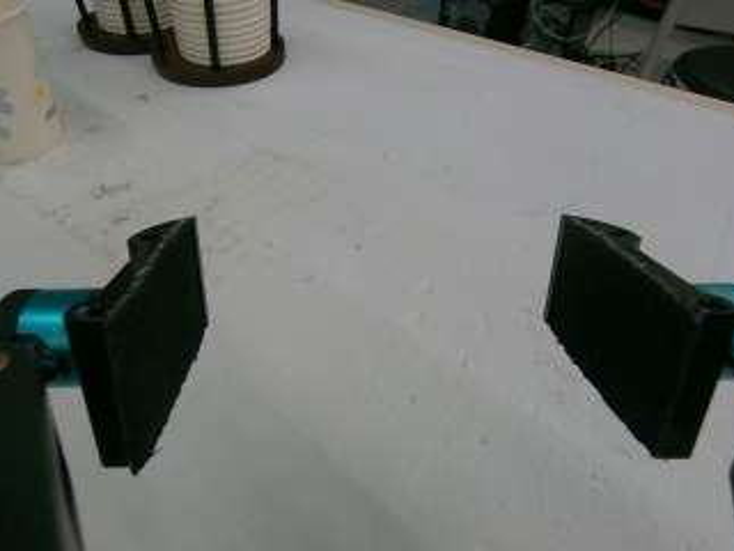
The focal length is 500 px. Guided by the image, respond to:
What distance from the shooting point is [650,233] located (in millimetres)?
269

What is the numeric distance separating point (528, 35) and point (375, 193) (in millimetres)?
1578

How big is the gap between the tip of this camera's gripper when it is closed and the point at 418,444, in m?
0.086

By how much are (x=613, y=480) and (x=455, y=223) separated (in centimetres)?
14.0

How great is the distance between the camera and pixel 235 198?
0.273 m

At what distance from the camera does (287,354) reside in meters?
0.202

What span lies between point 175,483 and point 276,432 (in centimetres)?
3.7

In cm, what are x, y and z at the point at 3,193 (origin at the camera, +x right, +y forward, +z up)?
(-20.5, 26.7, 4.6)

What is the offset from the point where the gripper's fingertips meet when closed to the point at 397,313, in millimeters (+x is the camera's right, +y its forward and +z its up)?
(11, 108, -10)

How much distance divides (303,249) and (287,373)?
0.073m

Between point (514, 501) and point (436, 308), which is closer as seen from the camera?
point (514, 501)

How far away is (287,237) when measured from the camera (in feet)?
0.829

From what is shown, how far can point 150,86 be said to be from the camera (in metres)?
0.367

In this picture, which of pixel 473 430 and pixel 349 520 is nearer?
pixel 349 520

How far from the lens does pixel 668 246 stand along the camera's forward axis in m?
0.262

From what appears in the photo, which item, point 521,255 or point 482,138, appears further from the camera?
point 482,138

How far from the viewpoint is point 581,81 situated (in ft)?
1.302

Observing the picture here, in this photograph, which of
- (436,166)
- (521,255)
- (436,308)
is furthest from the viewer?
(436,166)

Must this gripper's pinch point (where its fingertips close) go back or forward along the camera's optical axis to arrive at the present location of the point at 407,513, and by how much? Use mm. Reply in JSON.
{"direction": "forward", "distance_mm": 49}

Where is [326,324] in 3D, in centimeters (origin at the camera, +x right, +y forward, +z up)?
(-1.8, 21.4, -2.1)

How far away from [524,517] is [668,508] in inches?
1.90

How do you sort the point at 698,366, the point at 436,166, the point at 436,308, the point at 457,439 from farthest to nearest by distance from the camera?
the point at 436,166
the point at 436,308
the point at 457,439
the point at 698,366

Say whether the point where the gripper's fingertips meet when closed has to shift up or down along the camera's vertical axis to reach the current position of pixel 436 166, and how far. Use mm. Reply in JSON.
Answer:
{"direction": "up", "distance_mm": 72}

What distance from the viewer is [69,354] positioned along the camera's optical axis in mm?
75

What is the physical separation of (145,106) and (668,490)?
36.4 centimetres

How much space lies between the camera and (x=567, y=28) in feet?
5.091

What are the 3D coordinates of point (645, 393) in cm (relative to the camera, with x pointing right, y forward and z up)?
(4.5, 8.4, -1.9)
